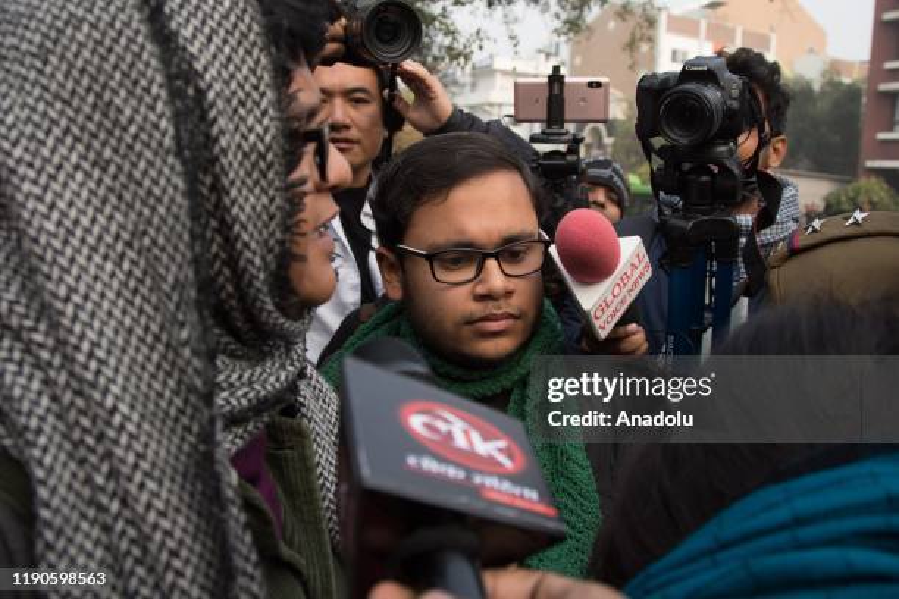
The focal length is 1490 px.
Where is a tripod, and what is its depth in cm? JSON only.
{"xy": [699, 247], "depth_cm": 164.5}
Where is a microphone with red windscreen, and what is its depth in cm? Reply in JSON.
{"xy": [600, 267], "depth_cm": 143.7}
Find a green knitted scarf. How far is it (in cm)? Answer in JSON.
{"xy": [522, 407], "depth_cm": 142.4}
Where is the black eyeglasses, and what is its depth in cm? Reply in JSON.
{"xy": [475, 260], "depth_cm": 143.7}
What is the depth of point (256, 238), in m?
1.085
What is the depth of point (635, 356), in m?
1.480
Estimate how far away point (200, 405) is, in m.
1.050
